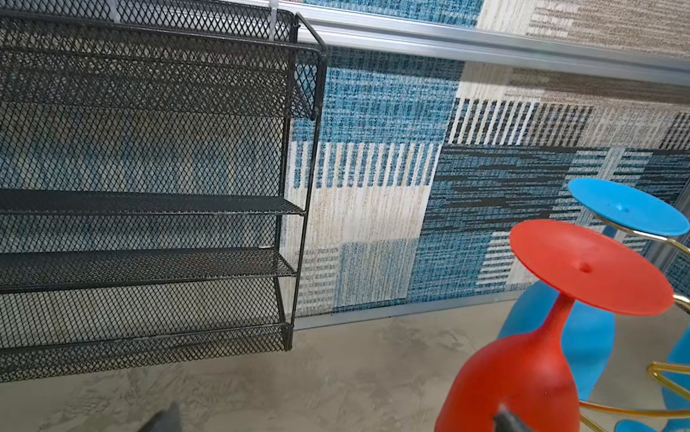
Of the point at (x=406, y=373) and the point at (x=552, y=178), the one in front from the camera's view is the point at (x=406, y=373).
Of the two, the point at (x=341, y=323) and the point at (x=144, y=40), the farther is the point at (x=341, y=323).
The distance from the camera to the point at (x=262, y=107) is 38.8 cm.
From the camera's viewpoint, the closer of the point at (x=672, y=33) and the point at (x=97, y=135) is the point at (x=97, y=135).
The distance of the point at (x=552, y=178) from the point at (x=97, y=135) is about 64.9 cm.
